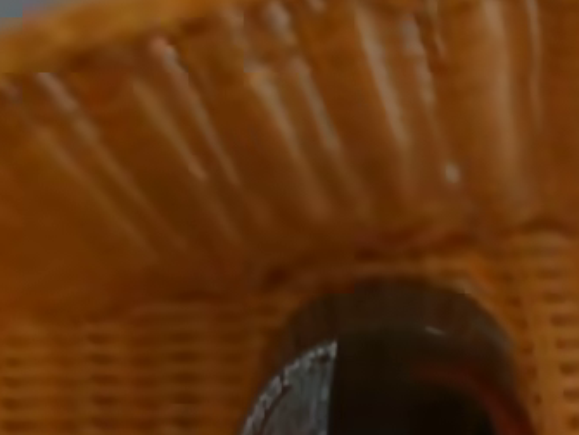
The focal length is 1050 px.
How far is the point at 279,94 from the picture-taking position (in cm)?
21.5

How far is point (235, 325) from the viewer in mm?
257

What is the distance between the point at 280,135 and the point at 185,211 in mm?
35

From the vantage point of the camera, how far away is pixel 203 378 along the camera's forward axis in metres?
0.25

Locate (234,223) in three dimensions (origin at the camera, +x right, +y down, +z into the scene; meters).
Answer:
(-0.013, 0.001, 0.250)

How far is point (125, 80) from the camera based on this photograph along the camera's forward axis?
21.1cm

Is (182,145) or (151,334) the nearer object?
(182,145)

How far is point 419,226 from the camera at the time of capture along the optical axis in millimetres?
245

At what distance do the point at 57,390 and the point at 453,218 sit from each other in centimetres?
10.9

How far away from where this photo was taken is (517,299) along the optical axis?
23.6 centimetres

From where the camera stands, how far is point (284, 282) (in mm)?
257

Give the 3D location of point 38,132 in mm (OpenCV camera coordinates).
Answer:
(-51, -17, 222)

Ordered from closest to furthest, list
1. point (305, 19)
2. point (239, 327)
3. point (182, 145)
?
point (305, 19) < point (182, 145) < point (239, 327)

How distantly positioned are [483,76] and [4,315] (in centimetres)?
14.2

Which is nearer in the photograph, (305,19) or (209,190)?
(305,19)

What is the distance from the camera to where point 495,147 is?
8.89 inches

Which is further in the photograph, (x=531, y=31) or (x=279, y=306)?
(x=279, y=306)

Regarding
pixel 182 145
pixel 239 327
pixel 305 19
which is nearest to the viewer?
pixel 305 19

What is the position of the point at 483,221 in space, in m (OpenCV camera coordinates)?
(0.045, 0.001, 0.242)

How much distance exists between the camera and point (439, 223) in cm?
24.4

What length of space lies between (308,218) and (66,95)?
64mm

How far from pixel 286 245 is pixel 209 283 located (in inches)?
0.88
